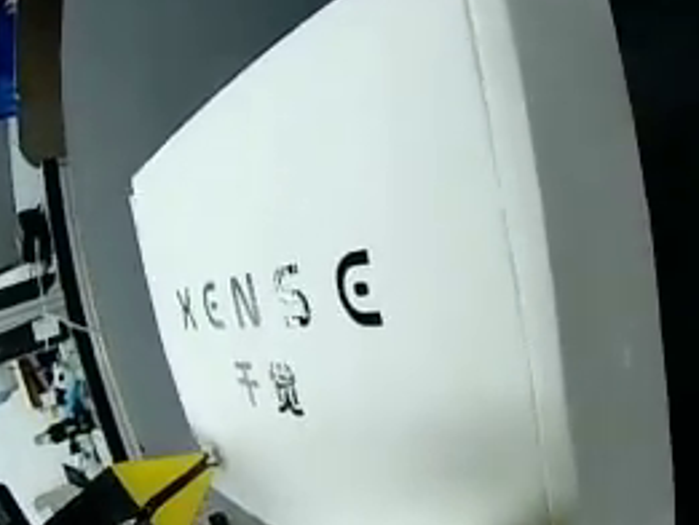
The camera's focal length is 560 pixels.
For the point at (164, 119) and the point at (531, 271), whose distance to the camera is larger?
Probably the point at (164, 119).
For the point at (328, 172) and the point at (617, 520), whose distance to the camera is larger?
Probably the point at (328, 172).
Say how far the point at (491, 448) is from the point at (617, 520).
Roughly 2.6 cm.
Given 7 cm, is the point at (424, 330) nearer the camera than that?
nope
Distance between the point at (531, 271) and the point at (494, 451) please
Best guess: 3.2 cm.
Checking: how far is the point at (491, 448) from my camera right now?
It's roughly 8.9 cm from the lens.
